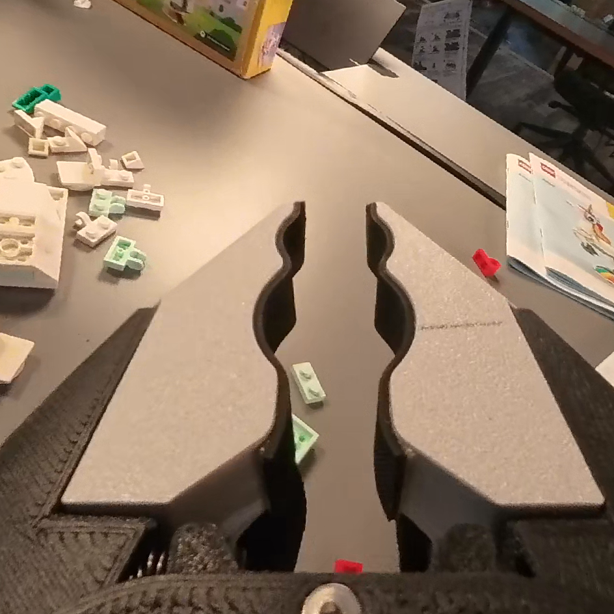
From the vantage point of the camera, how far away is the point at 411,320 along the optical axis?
0.305 feet

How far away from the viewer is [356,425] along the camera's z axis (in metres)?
0.207

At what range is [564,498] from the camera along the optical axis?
0.065 m

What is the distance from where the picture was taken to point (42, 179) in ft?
0.775

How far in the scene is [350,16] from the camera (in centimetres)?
49.1

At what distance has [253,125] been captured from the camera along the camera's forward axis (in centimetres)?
33.4
